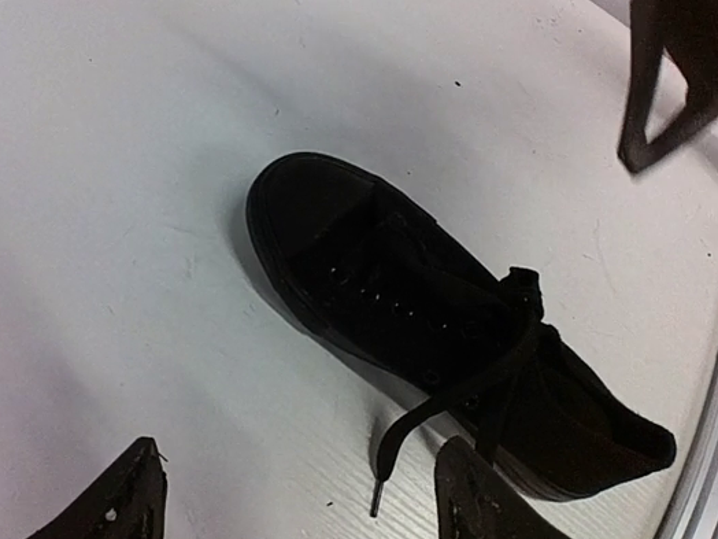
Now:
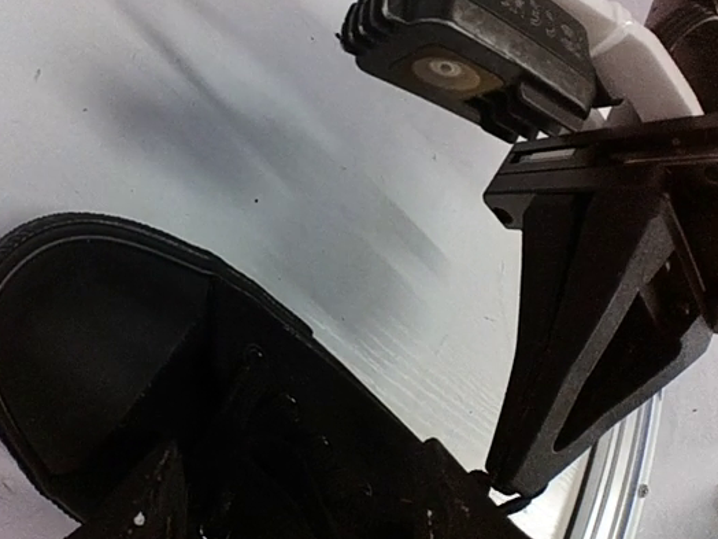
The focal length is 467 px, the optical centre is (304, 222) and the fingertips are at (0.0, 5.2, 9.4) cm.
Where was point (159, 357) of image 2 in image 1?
[346, 205]
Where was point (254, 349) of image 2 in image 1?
[398, 215]
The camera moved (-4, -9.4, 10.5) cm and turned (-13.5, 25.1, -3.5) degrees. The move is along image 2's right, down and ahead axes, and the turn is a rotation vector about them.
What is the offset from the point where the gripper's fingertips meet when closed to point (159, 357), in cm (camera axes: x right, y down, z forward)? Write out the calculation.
Same point in image 1: (346, 205)
Lens distortion: small
Without the rotation = (346, 205) rotated by (13.5, -25.1, 3.5) degrees = (136, 82)
Shift in y = 82 - 357 = -275 px
Pixels from centre = 82 - 222 = -140 px
Depth = (focal length · move down - pixels from centre · move ahead) / shift = (467 · (-9.4) - (-140) · 10.5) / (-275) = (-4389.8 - (-1470)) / (-275) = -2919.8 / (-275) = 10.6 cm
Right of the camera ≈ -3.5 cm
Down from the camera ≈ 3.3 cm
From the fingertips = (right, down, depth) - fingertips = (-3.5, 3.3, 10.6) - (0.0, 5.2, 9.4) = (-3.5, -1.9, 1.2) cm
Between the fingers? no
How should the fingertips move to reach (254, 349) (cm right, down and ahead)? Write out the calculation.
Same point in image 1: (398, 215)
Lens distortion: small
Without the rotation = (398, 215) rotated by (13.5, -25.1, 3.5) degrees = (193, 100)
Shift in y = 100 - 349 = -249 px
Pixels from centre = 100 - 222 = -122 px
Depth = (focal length · move down - pixels from centre · move ahead) / shift = (467 · (-9.4) - (-122) · 10.5) / (-249) = (-4389.8 - (-1281)) / (-249) = -3108.8 / (-249) = 12.5 cm
Right of the camera = (x - centre x) · depth / focal length = (254 - 304) · 12.5 / 467 = -1.3 cm
Down from the camera = (y - centre y) · depth / focal length = (349 - 222) · 12.5 / 467 = 3.4 cm
From the fingertips = (right, down, depth) - fingertips = (-1.3, 3.4, 12.5) - (0.0, 5.2, 9.4) = (-1.3, -1.8, 3.1) cm
Between the fingers? no
